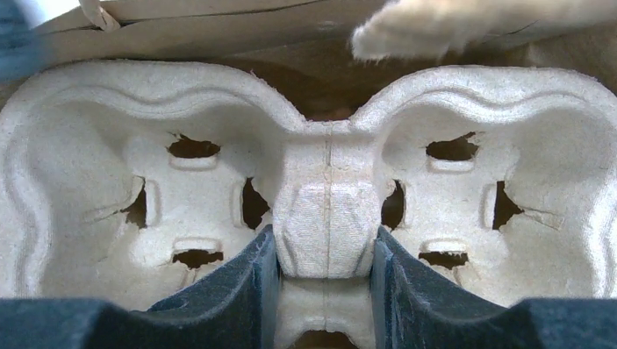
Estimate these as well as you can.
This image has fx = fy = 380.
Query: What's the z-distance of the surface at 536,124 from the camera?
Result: It's 12.6 centimeters away.
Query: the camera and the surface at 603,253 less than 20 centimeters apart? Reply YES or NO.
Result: YES
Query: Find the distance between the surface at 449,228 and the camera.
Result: It's about 15.8 centimeters away.
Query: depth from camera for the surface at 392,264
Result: Looks like 9.9 centimeters.
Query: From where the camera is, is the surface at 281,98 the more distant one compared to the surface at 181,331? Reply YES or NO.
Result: YES
